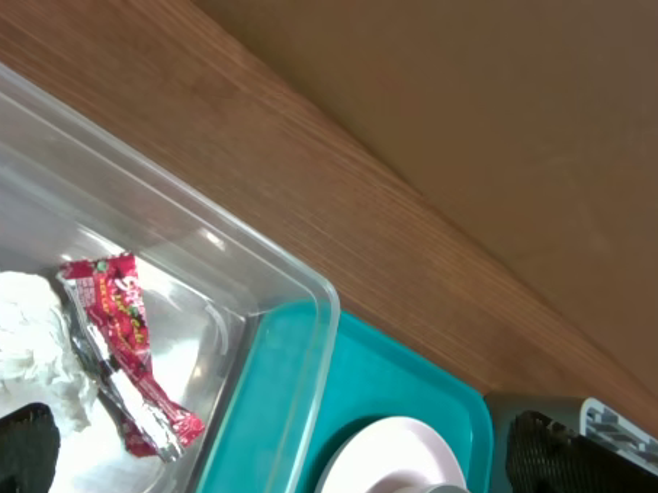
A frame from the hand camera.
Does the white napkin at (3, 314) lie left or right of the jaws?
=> Left!
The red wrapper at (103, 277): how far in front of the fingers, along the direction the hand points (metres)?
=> Something like 0.19 m.
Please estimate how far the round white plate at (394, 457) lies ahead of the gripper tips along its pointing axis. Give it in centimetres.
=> About 23 cm.
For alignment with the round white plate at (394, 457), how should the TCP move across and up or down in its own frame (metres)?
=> Go 0.10 m to the right and 0.27 m down.
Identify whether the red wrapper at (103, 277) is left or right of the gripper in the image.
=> Left, that's it.
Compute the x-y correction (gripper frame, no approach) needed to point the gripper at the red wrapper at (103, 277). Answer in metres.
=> To center the red wrapper at (103, 277) on the tool axis, the gripper moves 0.11 m to the left and 0.07 m down.
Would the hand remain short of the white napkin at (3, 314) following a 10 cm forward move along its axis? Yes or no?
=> yes
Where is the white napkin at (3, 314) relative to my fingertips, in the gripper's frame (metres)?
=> Using the gripper's own axes, the move from the fingertips to the white napkin at (3, 314) is 0.16 m to the left, 0.07 m down and 0.16 m forward.
